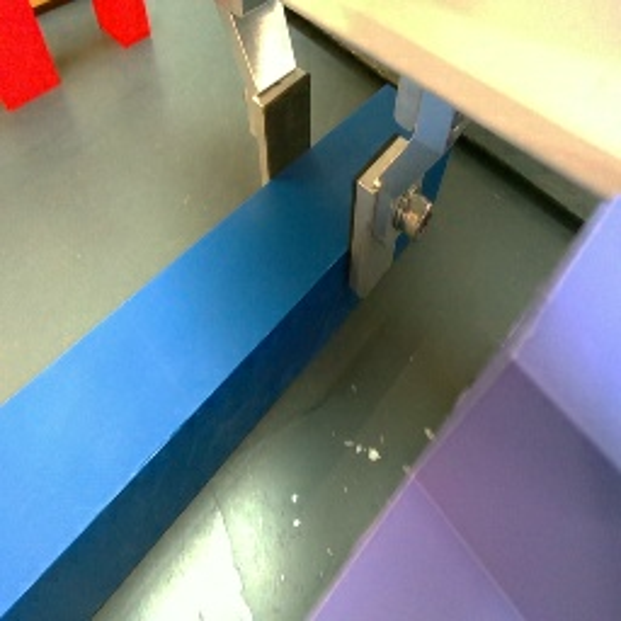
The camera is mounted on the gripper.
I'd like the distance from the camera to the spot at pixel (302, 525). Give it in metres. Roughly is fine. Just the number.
0.13
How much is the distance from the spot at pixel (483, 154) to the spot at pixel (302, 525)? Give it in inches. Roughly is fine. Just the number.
7
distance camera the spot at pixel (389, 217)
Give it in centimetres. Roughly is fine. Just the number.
11
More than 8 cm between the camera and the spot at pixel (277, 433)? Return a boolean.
True
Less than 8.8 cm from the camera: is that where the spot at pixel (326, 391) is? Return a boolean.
False
